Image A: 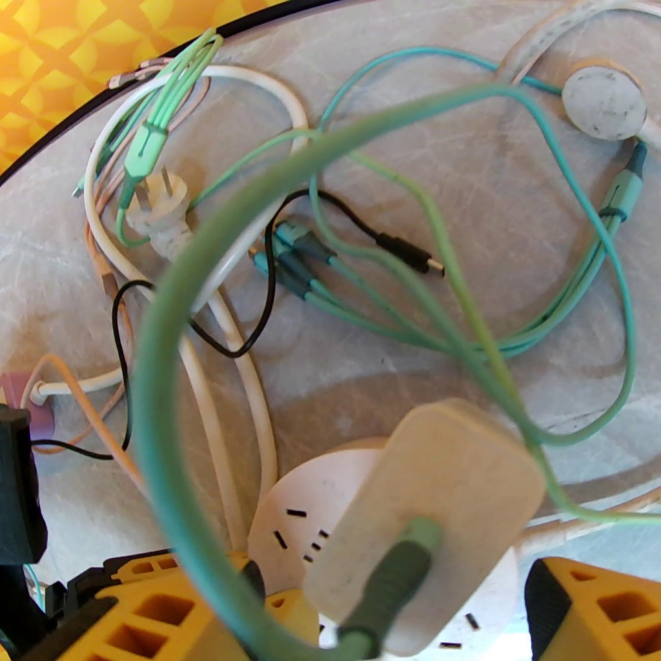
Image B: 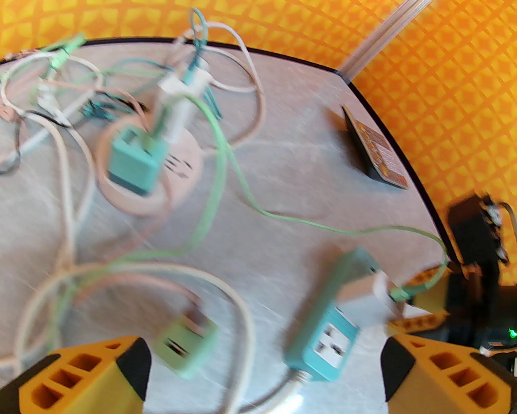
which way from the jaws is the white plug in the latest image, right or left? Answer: right
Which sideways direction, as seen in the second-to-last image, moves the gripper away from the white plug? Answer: right
